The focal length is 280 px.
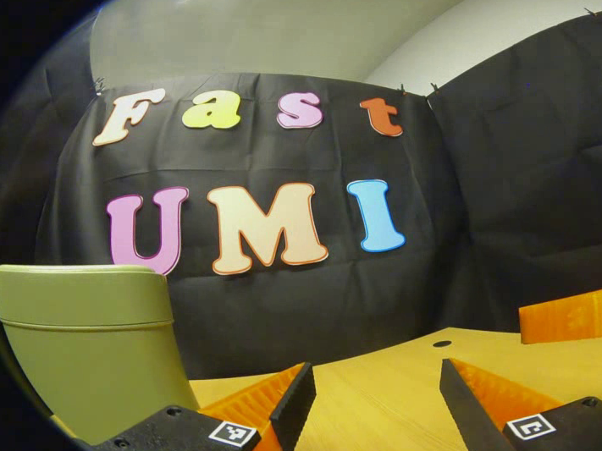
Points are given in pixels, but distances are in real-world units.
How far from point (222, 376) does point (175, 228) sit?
0.47 meters

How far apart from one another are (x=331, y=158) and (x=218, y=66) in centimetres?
193.9

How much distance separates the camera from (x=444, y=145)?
1.01 meters

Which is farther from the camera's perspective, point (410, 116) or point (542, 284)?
point (410, 116)

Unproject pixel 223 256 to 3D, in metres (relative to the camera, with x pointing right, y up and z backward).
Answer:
(-0.217, -0.093, -0.722)

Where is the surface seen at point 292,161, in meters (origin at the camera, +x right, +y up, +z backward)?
(-0.036, 0.245, -0.890)

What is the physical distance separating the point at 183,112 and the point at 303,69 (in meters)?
1.74

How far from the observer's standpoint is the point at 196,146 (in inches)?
32.85

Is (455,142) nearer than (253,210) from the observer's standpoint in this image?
No

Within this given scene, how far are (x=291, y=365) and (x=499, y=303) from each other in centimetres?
73.9

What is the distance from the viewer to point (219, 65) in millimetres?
1942

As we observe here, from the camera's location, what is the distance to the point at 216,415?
82mm

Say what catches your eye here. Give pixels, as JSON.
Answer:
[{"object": "pale green garbage bin", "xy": [86, 340]}]

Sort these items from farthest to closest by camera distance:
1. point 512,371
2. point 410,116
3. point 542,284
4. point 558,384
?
point 410,116 → point 542,284 → point 512,371 → point 558,384

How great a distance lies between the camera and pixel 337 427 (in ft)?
0.97

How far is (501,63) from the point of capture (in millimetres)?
733

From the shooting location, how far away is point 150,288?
16.4 cm

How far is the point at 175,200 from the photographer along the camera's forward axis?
751mm
